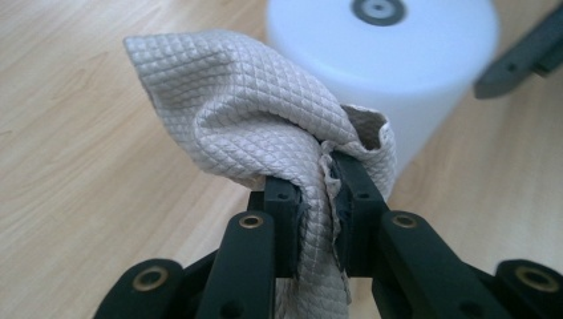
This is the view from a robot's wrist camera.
Point column 332, row 25 is how far from point column 63, row 96 (m)?

I'd say 0.245 m.

Judge whether point column 525, row 237 lies more than 0.4 m away from the camera.

Nope.

Seen from the camera, which is farther off, point column 499, row 198 or point column 332, row 25?

I think point column 499, row 198.

Can you estimate how far point column 122, row 242 is from point column 525, row 237 (m)?

Just about 0.259 m.

Do you think point column 112, row 283 or point column 44, row 160 is closer to the camera?

Point column 112, row 283 is nearer the lens.

nearer the camera? point column 122, row 242 or point column 63, row 96

Looks like point column 122, row 242.

Length of the straight line joining point column 499, row 198 and point column 44, row 160 (m)?

0.328 m

